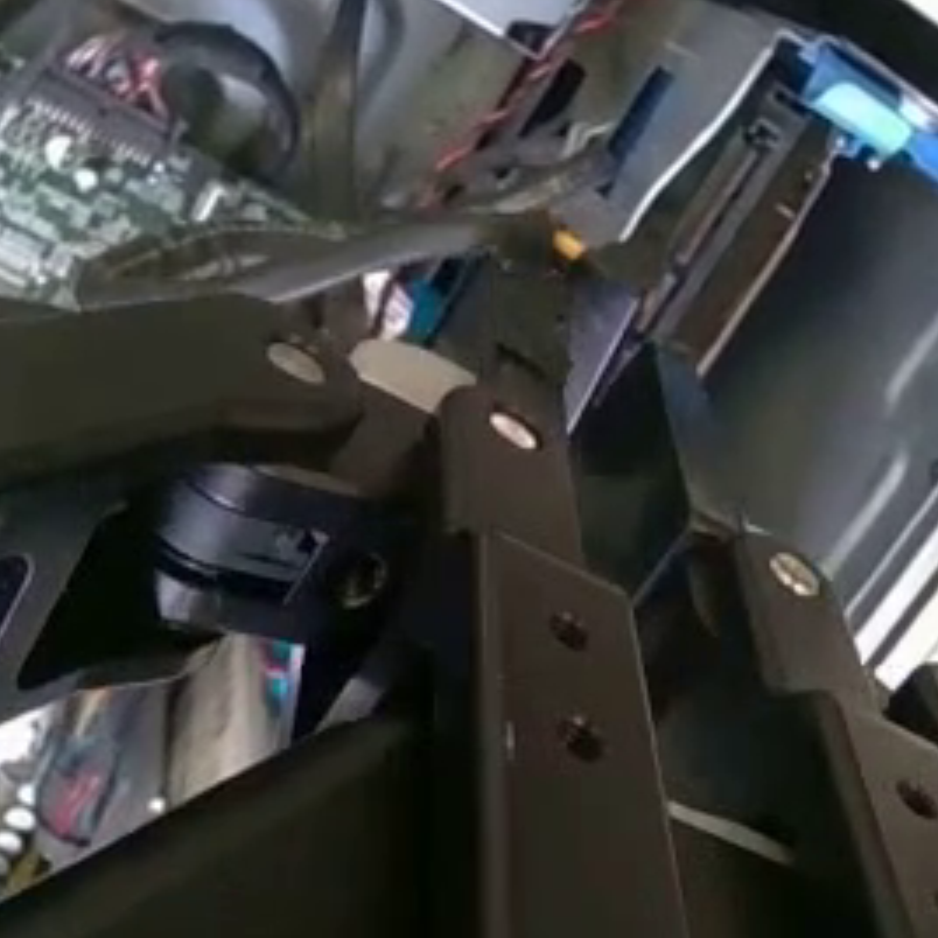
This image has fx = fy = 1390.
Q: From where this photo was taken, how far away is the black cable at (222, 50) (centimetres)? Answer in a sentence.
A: It's about 31.3 centimetres away.
